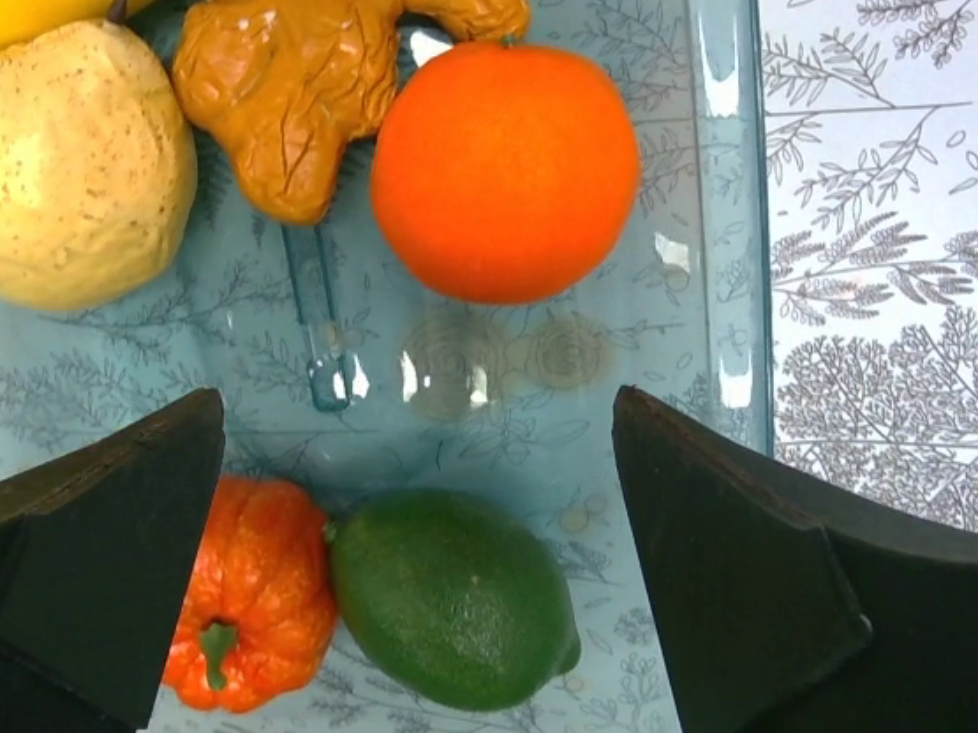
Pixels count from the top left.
Which is positioned farther from the gripper's fingertips, the blue dish located at x=362, y=381 or the orange fruit located at x=506, y=164?
The blue dish
Moving the yellow fruit located at x=60, y=152 so it sits at the blue dish located at x=362, y=381: farther from the camera, or closer to the camera?
Farther
If we want the gripper farther from the brown ginger root, do we nudge it right or left?
Right
When the blue dish located at x=362, y=381 is moved to the brown ginger root, is the motion up or down in the image?
Up
Moving the gripper 50 mm ahead, are its fingertips left short of the brown ginger root? Reply YES or NO.
YES
relative to the brown ginger root, is the yellow fruit located at x=60, y=152 left or right in the picture?
Left
